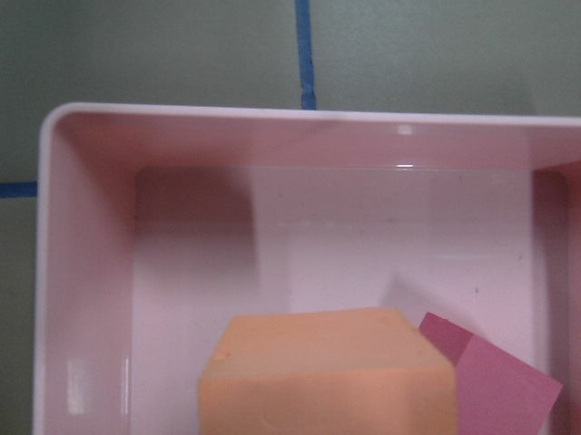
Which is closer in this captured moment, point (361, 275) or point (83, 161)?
point (83, 161)

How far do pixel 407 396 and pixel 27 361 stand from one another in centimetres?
26.9

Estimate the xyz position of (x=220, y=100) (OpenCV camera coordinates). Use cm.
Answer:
(-4.8, -8.2, 28.8)

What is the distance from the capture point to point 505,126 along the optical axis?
19.8 centimetres

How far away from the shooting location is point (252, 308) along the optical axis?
28.3 centimetres

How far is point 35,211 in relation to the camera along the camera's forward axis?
0.275 m

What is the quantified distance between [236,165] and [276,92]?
0.058 metres

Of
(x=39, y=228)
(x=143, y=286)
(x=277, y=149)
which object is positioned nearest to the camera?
(x=39, y=228)

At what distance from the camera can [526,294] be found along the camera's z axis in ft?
0.982

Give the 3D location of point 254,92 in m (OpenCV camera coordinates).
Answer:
(-0.025, -0.087, 0.290)

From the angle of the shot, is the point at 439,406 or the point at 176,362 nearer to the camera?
the point at 439,406

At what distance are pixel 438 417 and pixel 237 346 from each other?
5.2cm

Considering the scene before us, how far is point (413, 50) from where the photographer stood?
0.300 m

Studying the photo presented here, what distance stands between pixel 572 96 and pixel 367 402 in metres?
0.316

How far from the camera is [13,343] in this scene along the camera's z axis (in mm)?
271

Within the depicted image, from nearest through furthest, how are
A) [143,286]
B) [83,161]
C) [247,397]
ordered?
[247,397], [83,161], [143,286]

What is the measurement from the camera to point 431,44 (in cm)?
30.2

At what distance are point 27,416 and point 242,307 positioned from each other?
0.505ft

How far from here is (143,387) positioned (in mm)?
275

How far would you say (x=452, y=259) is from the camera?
11.64 inches

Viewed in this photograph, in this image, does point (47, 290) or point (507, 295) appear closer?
point (47, 290)

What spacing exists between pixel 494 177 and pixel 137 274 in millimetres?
255

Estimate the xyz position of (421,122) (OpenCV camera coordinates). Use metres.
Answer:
(0.060, -0.044, 0.193)
